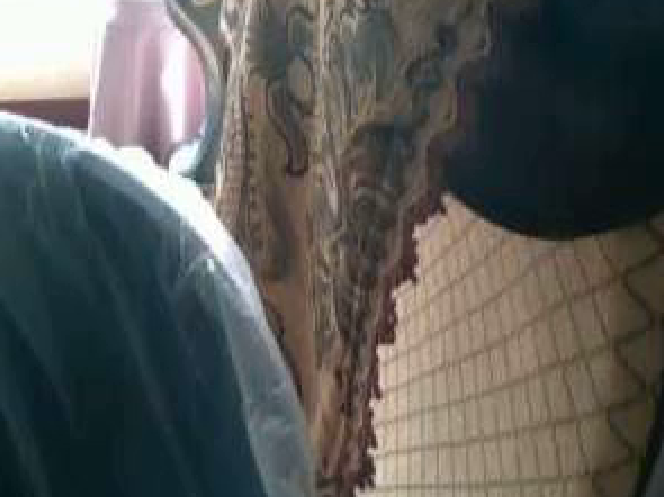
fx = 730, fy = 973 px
The distance between the lens and pixel (x=23, y=239) is 8.5 inches.
Pixel (x=426, y=75) lies at roughly 12.5 inches from the camera.
From the camera's viewpoint, the farther of pixel (x=149, y=14) and pixel (x=70, y=19) is pixel (x=70, y=19).
The photo places pixel (x=458, y=284) at a depth of 23.9 inches.
From the camera's viewpoint, the closer of pixel (x=190, y=347) and pixel (x=458, y=129) is pixel (x=190, y=347).
Pixel (x=426, y=75) and pixel (x=458, y=129) are 0.8 inches apart.
